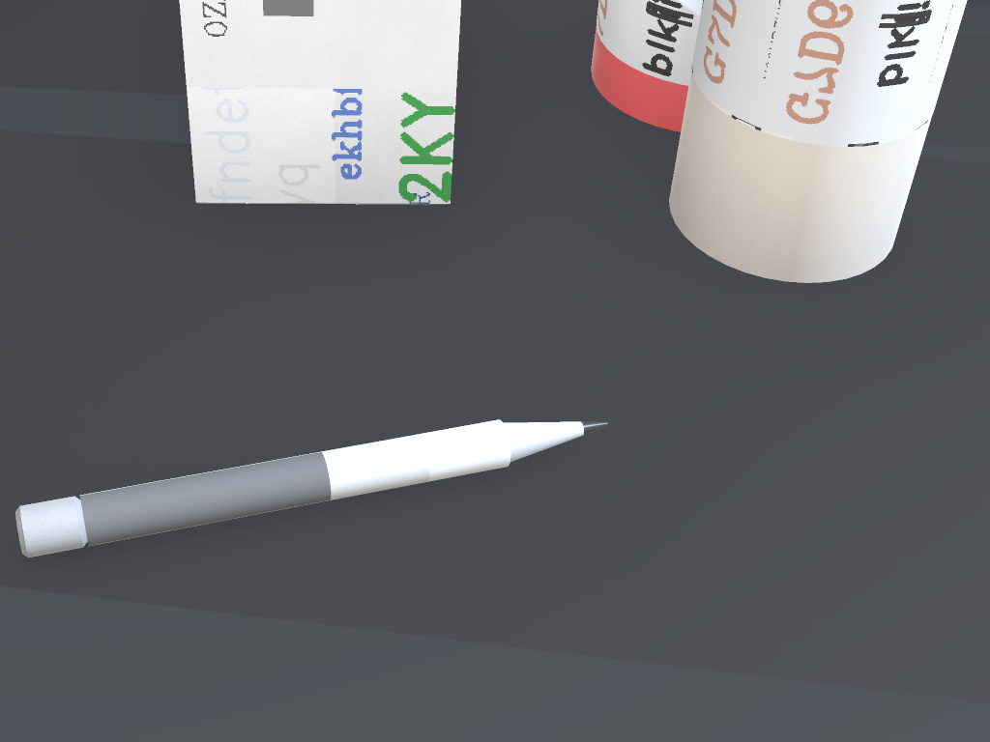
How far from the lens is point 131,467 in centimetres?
30.4

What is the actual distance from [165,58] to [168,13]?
2.8 cm

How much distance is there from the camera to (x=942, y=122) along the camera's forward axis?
43.1 cm

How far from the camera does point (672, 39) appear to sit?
40.0cm

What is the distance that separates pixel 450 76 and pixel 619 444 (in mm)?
103

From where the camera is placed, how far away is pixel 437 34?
1.146 ft

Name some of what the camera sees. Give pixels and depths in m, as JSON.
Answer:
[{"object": "pen", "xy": [283, 483], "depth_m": 0.291}]

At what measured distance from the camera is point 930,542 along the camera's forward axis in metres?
0.303

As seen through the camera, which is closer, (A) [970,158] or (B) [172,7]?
(A) [970,158]

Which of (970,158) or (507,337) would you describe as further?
(970,158)

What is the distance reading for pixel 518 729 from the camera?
0.261 m

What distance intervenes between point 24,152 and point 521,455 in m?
0.170

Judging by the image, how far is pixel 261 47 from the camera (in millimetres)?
348

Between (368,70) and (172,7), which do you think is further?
(172,7)

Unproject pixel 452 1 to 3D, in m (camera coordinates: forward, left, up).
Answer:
(0.344, 0.010, 0.087)

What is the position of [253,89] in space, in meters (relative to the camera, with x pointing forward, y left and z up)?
(0.355, 0.058, 0.068)

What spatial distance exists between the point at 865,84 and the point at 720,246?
0.189 feet

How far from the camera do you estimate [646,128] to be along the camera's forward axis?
1.370 ft
